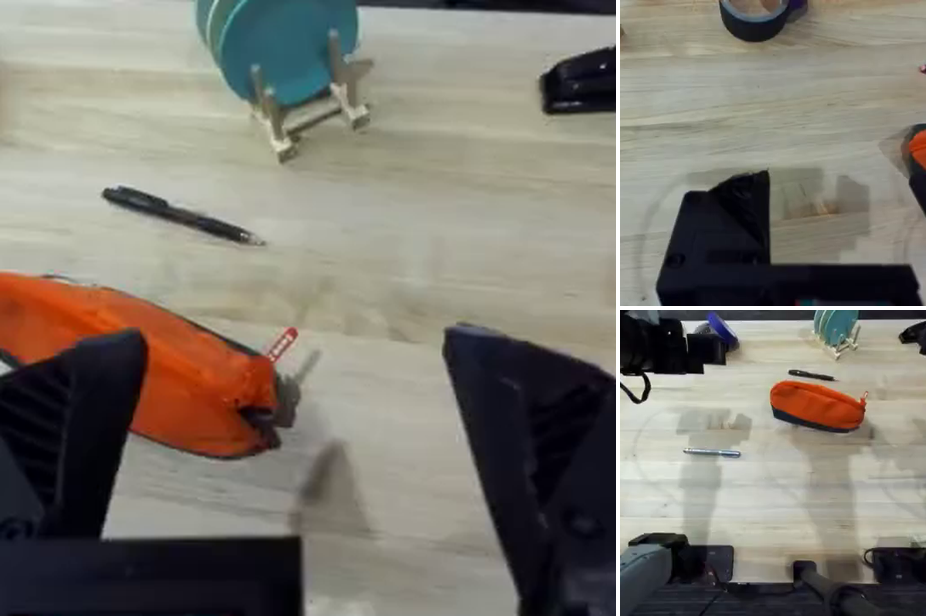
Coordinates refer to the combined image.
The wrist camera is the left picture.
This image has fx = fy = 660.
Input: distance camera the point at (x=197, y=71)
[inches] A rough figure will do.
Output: 23 inches
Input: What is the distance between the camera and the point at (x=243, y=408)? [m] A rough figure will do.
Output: 0.41 metres
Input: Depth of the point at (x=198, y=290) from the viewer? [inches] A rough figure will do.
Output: 20 inches
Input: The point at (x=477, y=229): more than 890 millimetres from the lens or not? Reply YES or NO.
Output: NO
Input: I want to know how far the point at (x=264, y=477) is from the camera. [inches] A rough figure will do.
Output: 18 inches
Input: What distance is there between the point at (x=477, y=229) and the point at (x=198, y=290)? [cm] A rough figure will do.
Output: 22 centimetres
